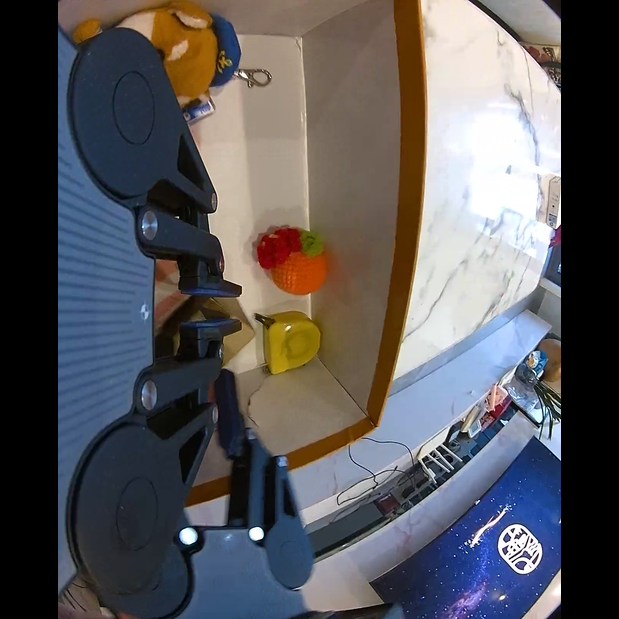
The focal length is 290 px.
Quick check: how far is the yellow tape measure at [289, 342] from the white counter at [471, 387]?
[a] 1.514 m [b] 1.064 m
[a]
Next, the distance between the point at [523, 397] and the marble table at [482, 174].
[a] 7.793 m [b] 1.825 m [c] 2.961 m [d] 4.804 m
[b]
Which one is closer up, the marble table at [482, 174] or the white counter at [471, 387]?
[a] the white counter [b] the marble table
[b]
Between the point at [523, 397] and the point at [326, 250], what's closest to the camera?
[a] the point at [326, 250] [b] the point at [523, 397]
[a]
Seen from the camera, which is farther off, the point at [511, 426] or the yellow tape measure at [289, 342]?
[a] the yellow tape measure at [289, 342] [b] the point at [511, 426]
[b]
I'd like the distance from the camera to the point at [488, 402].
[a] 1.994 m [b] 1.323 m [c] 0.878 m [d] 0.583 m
[b]
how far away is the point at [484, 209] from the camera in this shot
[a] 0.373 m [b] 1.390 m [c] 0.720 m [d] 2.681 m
[a]
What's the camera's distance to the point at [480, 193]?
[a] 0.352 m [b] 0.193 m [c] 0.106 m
[a]
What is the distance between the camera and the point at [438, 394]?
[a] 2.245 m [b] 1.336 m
[b]
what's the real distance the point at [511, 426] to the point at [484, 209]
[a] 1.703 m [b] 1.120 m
[a]
